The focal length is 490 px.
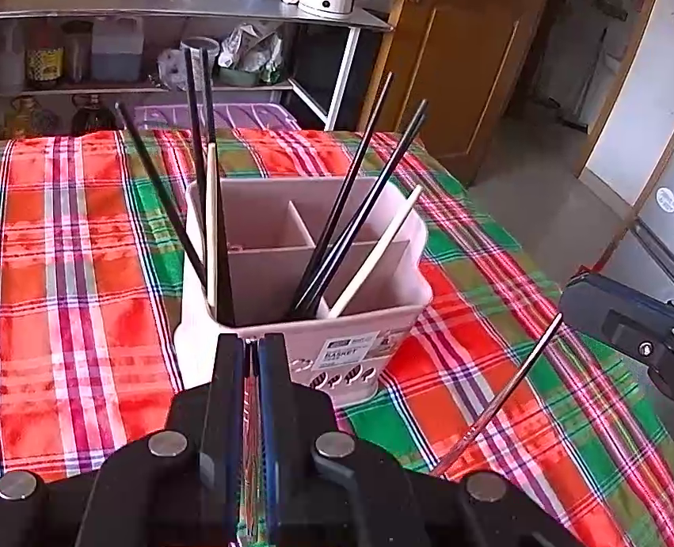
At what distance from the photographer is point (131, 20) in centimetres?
119.4

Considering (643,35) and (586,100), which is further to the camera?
(586,100)

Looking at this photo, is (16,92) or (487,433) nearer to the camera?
(487,433)

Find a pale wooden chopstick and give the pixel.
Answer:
(380, 246)

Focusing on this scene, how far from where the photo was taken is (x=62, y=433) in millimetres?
274

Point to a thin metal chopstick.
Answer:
[250,450]

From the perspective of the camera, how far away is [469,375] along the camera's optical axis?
0.42 metres

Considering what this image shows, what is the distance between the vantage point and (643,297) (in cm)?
16.4

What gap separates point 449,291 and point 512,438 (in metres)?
0.17

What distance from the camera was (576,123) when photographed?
3647 mm

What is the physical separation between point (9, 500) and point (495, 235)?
0.62 metres

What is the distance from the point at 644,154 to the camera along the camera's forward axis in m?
2.43

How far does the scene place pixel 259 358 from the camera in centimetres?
11.3

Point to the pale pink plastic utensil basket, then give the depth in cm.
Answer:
[260,284], 30.0 cm

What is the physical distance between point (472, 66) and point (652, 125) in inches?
60.52

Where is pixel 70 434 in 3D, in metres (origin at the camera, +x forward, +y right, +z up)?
(0.277, -0.171, -0.112)

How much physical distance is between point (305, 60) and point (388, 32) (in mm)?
340

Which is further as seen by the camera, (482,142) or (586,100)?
(586,100)

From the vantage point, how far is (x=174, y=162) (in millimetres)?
524

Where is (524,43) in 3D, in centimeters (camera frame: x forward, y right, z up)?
(174.7, 81.2, 90.7)
